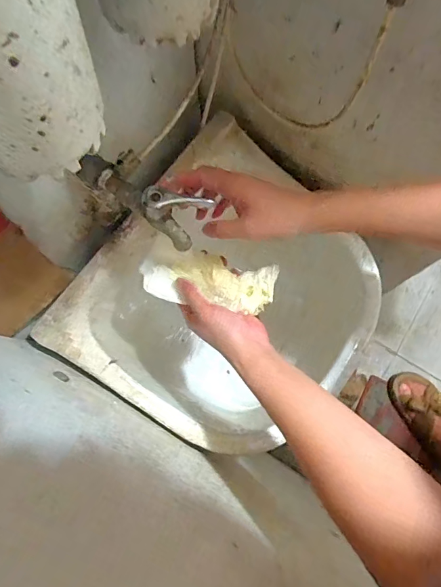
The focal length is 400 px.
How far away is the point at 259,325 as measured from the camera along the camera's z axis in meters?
0.46

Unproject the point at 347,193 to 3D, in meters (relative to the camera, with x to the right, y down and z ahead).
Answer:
(0.122, -0.096, 0.383)

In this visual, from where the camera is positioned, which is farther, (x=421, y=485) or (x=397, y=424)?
(x=397, y=424)

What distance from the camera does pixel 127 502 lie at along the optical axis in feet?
1.03

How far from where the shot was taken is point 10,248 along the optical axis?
42.9cm

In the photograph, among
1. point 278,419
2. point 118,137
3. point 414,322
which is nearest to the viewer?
point 278,419

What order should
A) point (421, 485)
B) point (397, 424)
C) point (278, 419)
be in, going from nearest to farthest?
1. point (421, 485)
2. point (278, 419)
3. point (397, 424)

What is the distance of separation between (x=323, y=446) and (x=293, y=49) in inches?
16.78

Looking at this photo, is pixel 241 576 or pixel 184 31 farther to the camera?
pixel 241 576

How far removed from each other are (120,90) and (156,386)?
41.2cm

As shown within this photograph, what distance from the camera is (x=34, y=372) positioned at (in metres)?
0.46

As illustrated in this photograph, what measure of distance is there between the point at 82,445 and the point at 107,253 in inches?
10.62

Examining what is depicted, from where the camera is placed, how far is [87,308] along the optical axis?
548 millimetres

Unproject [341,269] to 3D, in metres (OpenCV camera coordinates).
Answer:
(0.239, -0.047, 0.788)

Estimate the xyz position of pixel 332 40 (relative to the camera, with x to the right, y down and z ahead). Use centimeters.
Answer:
(11.6, -26.3, 41.2)

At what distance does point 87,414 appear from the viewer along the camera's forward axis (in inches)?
17.46

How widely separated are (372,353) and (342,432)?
784 millimetres

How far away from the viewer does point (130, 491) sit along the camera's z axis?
33.2cm

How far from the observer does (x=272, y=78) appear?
501mm

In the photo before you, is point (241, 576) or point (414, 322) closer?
point (241, 576)

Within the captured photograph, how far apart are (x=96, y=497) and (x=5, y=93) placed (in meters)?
0.27

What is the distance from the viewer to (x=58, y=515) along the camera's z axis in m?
0.24

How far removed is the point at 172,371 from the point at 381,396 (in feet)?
1.92
